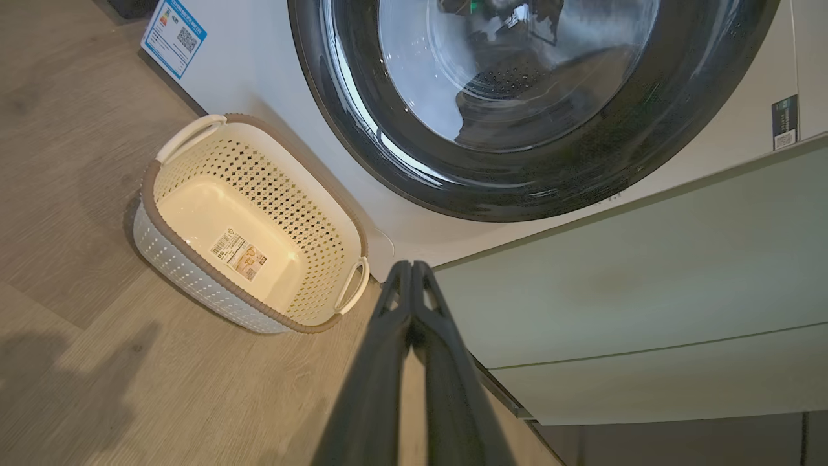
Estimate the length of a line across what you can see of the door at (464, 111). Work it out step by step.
True size ≈ 47.3 cm
Edges: (320, 111), (718, 111)
Size in pixels = 718 - 320 = 398 px
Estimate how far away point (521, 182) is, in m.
0.44
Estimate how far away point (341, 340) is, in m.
0.62
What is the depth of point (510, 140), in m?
0.44
